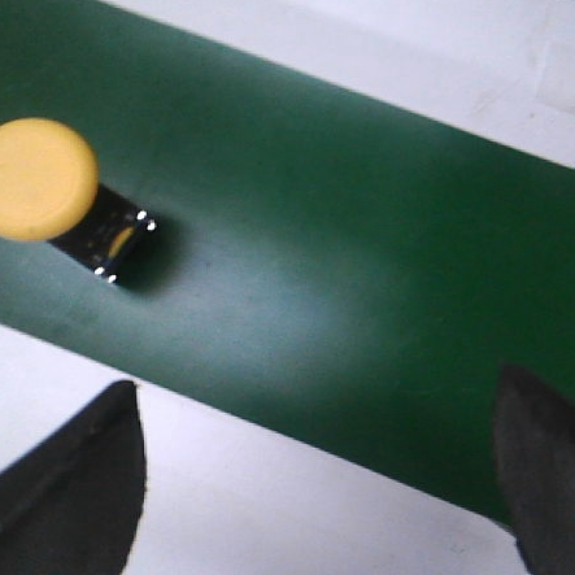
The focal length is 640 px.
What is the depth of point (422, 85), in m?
0.356
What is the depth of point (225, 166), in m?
0.269
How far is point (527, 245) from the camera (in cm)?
26.6
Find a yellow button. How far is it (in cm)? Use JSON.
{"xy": [33, 171], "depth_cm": 18.2}
